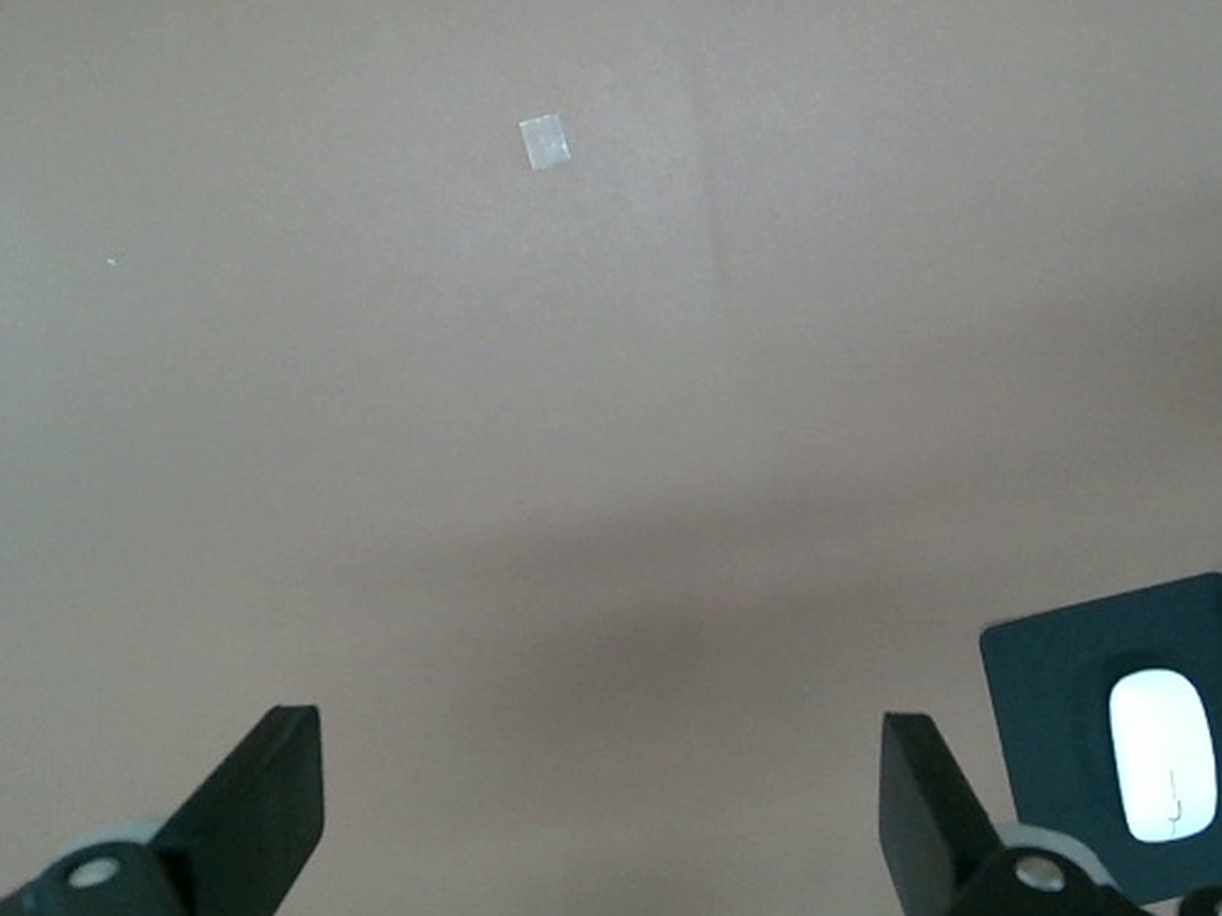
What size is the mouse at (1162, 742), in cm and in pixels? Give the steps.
True span ~ 11.2 cm
Opposite edges: (1153, 670), (1175, 838)
Span in the image = sqrt((1175 - 1153)**2 + (838 - 670)**2) = 169 px
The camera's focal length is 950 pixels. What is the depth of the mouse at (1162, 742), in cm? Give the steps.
Distance = focal length * true span / span in the image = 950 * 11.2 / 169 = 63.0 cm
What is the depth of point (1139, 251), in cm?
58.3
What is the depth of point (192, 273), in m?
0.59
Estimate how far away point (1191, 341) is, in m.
0.59
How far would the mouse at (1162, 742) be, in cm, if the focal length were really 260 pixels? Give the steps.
Distance = focal length * true span / span in the image = 260 * 11.2 / 169 = 17.2 cm
